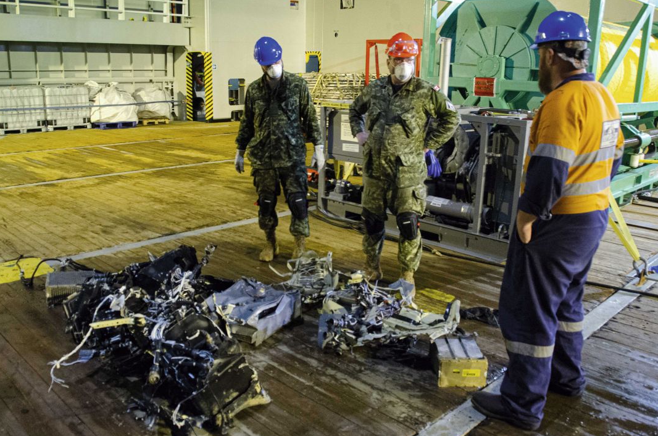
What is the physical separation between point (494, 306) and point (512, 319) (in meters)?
1.77

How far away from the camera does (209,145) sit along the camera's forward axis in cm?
1360

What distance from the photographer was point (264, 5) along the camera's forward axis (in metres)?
18.4

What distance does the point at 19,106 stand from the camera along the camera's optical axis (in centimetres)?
1458

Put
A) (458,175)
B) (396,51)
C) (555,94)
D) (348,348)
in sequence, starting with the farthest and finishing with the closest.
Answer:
1. (458,175)
2. (396,51)
3. (348,348)
4. (555,94)

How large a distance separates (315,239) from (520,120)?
249cm

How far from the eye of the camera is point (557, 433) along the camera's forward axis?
309 cm

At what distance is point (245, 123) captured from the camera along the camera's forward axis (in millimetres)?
5757

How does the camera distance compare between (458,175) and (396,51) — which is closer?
(396,51)

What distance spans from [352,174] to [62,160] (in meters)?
5.64

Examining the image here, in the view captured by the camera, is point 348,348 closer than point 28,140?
Yes

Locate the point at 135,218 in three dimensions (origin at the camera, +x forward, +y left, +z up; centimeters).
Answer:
(724, 241, 0)

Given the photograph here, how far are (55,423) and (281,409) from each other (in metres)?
1.21

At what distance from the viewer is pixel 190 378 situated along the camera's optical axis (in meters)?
3.10

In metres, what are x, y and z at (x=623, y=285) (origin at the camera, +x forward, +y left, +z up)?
(5.31, -2.62, -0.60)

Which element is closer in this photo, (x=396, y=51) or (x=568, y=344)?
(x=568, y=344)

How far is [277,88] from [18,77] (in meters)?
12.8

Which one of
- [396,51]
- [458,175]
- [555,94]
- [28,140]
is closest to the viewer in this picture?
[555,94]

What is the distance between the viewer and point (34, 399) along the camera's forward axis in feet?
10.8

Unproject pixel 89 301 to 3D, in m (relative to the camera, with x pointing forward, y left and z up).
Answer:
(3.92, 1.62, -0.56)

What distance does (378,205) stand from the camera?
5.08 metres

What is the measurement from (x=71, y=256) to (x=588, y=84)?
4.87 meters

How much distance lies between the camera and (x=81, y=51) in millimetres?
16274
